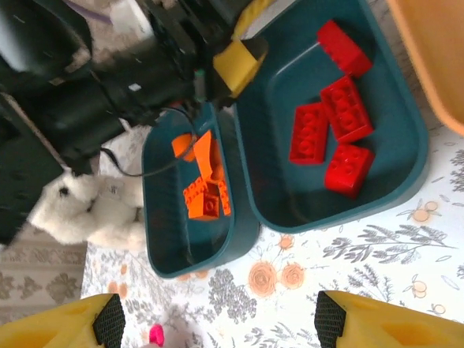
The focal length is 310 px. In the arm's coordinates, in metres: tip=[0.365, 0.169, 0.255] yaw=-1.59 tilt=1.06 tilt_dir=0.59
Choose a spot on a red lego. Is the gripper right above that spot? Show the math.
Red lego: at (338, 46)
Where the gripper would land: (427, 301)
Gap right in the picture ≈ -0.015 m
Gap up in the picture ≈ 0.251 m
Picture right, in the arm's axes = (cos(yaw), sin(yaw)) = (cos(-1.59), sin(-1.59)) = (-0.019, -1.000)
Picture up, in the arm's axes = (-sin(yaw), cos(yaw)) = (1.000, -0.019)
Move = gap right * picture right + gap up * picture up = -0.015 * (-0.019, -1.000) + 0.251 * (1.000, -0.019) = (0.251, 0.010) m
New position = tip + move = (0.365, 0.169) + (0.251, 0.010) = (0.616, 0.179) m
Length of the move = sqrt(0.251^2 + 0.010^2) = 0.251 m
Lined up (within 0.02 m)? 0.251 >= 0.02, so no
